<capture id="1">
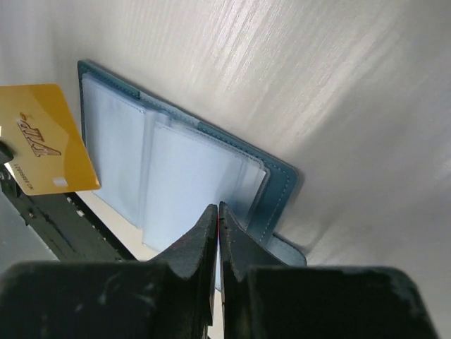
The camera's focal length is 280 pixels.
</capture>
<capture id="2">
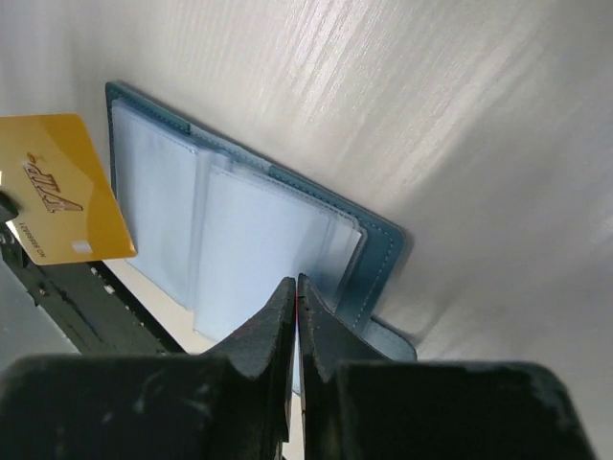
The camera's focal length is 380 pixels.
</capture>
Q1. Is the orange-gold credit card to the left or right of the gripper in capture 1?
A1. left

